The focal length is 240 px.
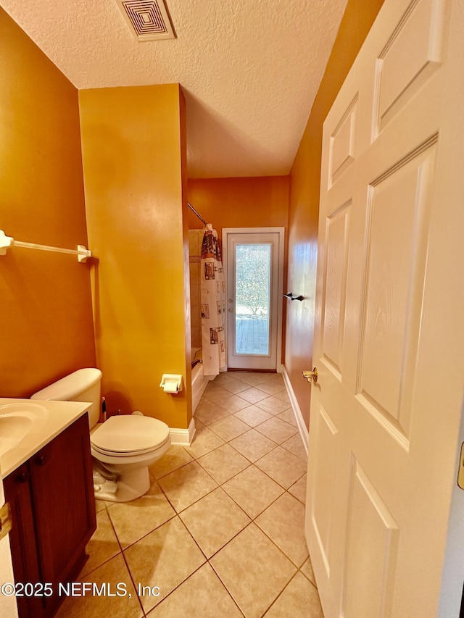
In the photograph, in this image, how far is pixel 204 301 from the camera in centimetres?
281

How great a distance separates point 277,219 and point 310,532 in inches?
120

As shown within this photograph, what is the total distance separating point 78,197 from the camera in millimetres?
1716

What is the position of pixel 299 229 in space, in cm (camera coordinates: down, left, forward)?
(-80, -67, 237)

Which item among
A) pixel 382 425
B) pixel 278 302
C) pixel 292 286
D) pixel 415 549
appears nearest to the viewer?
pixel 415 549

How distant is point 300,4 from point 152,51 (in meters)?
0.83

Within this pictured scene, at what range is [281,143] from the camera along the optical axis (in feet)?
7.61

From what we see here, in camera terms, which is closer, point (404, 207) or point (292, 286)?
point (404, 207)

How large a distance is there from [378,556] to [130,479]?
1.40 metres

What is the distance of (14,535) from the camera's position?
758 millimetres

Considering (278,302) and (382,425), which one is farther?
(278,302)

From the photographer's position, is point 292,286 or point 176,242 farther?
point 292,286

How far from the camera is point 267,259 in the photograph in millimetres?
3266

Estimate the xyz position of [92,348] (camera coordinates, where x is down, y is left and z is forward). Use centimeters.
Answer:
(31, 110, 187)

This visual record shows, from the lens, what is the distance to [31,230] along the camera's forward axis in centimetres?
135

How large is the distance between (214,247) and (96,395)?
6.13 ft

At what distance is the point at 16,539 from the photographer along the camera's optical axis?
0.76 meters

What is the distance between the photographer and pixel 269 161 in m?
2.69

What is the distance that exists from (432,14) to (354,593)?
1.39 meters

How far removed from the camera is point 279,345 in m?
3.37

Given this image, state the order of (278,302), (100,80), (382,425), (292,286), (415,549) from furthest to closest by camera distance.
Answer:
(278,302) > (292,286) > (100,80) > (382,425) > (415,549)

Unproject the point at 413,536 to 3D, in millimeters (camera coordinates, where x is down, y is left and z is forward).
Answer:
(438, -350, 457)

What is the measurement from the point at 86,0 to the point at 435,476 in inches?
85.9
